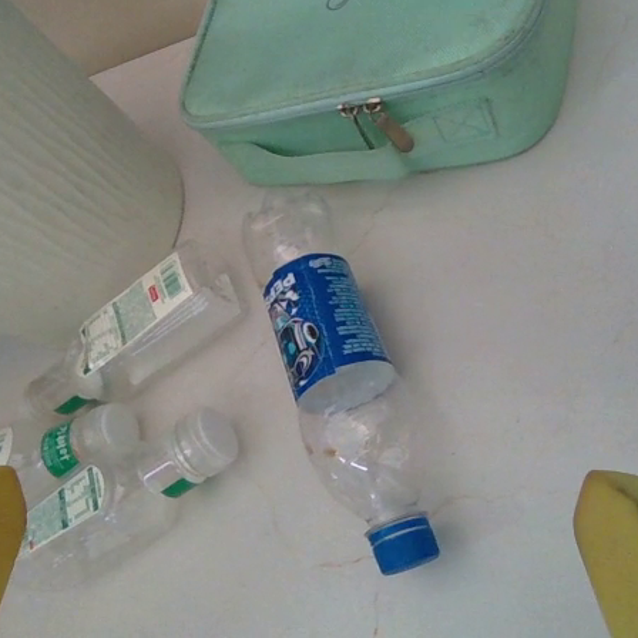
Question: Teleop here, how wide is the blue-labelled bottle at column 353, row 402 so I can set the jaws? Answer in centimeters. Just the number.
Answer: 5.5

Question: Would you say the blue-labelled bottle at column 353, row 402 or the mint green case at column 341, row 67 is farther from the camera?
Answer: mint green case

